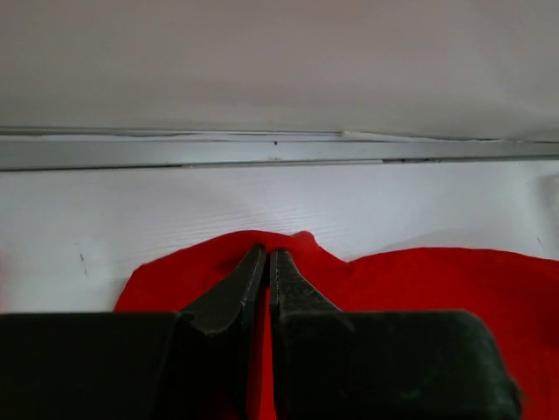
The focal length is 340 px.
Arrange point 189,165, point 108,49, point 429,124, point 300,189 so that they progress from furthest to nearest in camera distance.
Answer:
point 429,124 > point 300,189 > point 189,165 > point 108,49

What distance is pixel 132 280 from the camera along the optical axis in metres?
0.232

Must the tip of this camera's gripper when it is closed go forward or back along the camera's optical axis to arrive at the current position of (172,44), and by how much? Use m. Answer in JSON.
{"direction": "forward", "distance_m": 0.040}

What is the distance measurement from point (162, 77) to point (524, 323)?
0.429 metres

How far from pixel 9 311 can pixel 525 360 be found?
455mm

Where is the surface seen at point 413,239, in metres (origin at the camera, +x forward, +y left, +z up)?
(0.363, -0.140, -0.026)

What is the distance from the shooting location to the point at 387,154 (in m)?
0.383

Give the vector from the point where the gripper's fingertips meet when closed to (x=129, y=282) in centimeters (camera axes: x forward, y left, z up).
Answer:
(8.1, 9.8, -2.9)

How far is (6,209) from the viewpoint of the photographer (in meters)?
0.218

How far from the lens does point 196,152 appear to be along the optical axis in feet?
0.937

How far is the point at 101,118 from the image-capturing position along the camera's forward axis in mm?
249

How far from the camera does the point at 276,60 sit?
0.223 meters

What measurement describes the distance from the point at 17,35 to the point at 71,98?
0.056m

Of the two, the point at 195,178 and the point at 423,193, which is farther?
the point at 423,193

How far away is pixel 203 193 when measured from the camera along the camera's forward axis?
0.276 metres

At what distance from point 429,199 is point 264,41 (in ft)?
0.893

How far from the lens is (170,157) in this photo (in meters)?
0.275

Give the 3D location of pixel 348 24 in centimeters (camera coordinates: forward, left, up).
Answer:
(20.1, -3.9, 11.2)

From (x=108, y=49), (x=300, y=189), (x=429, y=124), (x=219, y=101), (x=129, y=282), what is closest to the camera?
(x=108, y=49)

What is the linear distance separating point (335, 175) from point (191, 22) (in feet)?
0.657

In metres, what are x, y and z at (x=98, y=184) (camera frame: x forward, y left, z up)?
(0.245, 0.133, 0.022)

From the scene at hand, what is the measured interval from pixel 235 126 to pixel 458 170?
29.0cm

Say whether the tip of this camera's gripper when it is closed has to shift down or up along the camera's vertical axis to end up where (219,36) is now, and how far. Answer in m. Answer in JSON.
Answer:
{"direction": "up", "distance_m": 0.117}

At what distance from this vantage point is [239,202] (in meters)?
0.288

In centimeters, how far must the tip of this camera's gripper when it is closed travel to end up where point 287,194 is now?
16.4

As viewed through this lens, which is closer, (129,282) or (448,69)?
(129,282)

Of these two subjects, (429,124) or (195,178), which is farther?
(429,124)
